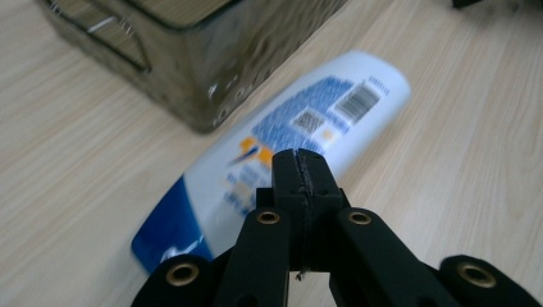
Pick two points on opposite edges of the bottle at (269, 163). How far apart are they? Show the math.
Actual size: about 17.1 cm
Edges: (138, 259), (397, 70)
Size in pixels = sqrt((397 - 138)^2 + (259 - 70)^2) = 321 px
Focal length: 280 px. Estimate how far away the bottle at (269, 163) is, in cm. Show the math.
Distance from the camera = focal length * actual size / size in pixels = 280 * 17.1 / 321 = 14.9 cm
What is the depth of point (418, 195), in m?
0.167
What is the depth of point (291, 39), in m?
0.193
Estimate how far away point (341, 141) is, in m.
0.144
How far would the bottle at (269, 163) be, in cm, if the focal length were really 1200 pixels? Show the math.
Distance from the camera = focal length * actual size / size in pixels = 1200 * 17.1 / 321 = 63.9 cm
